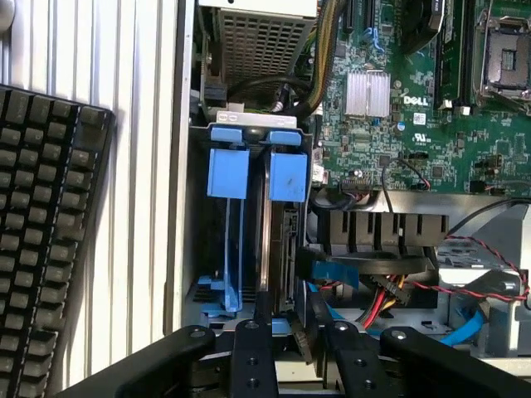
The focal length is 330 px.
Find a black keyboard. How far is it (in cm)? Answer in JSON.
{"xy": [41, 249], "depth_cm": 29.3}
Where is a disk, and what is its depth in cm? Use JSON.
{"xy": [278, 240], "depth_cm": 19.1}
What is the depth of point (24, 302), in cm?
28.7
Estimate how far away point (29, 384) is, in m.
0.290
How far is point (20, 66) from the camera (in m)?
0.316
